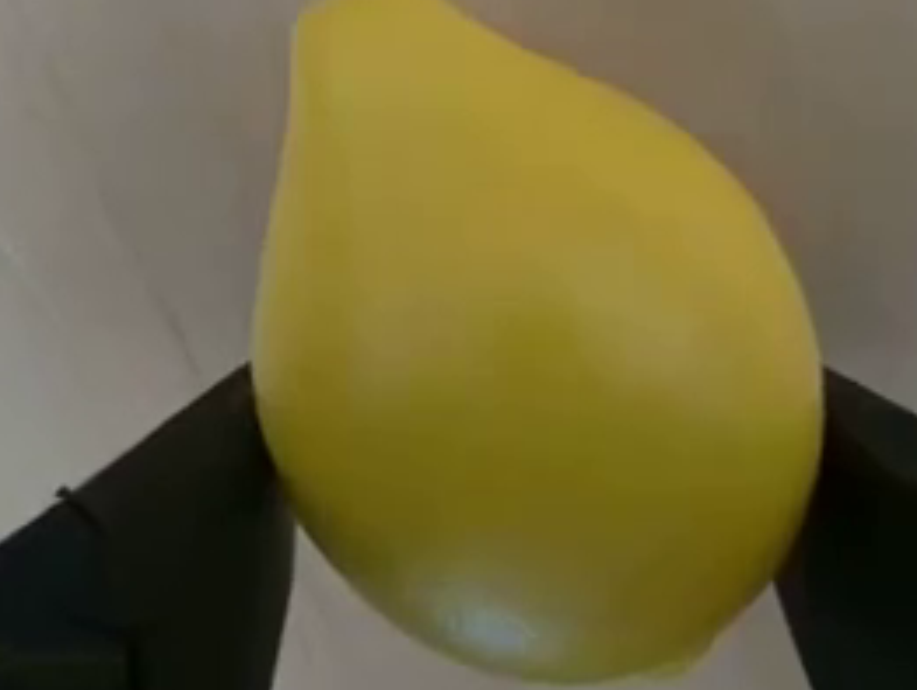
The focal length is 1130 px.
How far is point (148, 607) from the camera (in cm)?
6.0
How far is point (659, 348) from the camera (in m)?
0.073
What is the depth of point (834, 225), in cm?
10.6
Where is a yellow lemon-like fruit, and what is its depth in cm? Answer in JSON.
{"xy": [537, 334], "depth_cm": 7.3}
